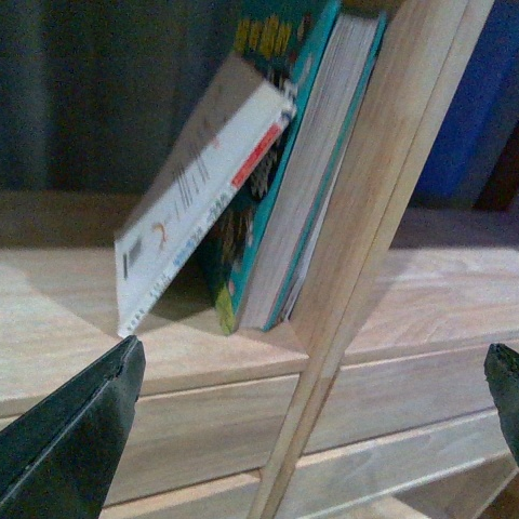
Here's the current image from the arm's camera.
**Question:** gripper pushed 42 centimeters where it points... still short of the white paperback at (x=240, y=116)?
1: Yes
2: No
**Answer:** 2

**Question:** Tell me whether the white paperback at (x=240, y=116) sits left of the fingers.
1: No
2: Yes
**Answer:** 2

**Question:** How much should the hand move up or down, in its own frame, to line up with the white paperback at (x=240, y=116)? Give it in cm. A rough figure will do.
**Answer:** up by 1 centimeter

